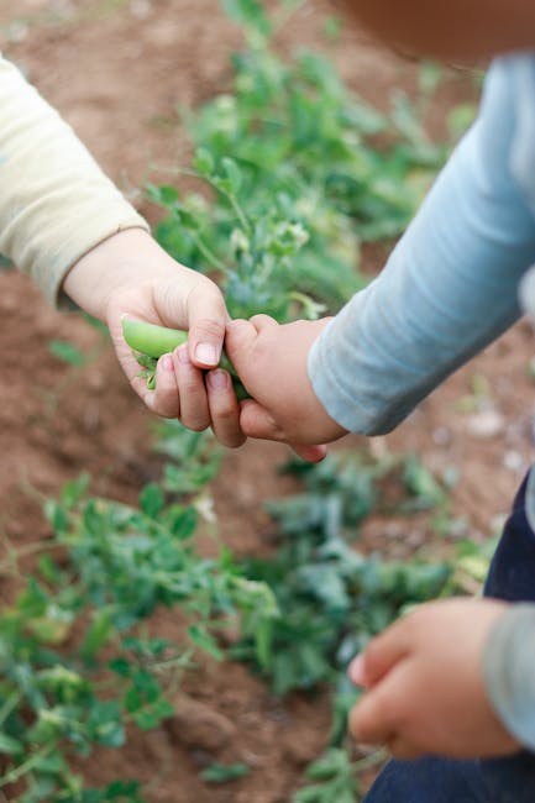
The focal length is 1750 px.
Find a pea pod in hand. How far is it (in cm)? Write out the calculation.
Position in the image: (163, 345)
Edge pixels: (122, 331), (248, 394)
Size in pixels = sqrt((248 - 122)^2 + (394 - 331)^2) = 141 px
Actual size: about 6.3 cm
Distance = focal length * actual size / size in pixels = 1750 * 6.3 / 141 = 78.2 cm
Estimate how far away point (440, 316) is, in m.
0.685
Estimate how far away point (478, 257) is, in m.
0.664
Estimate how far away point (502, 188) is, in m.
0.640
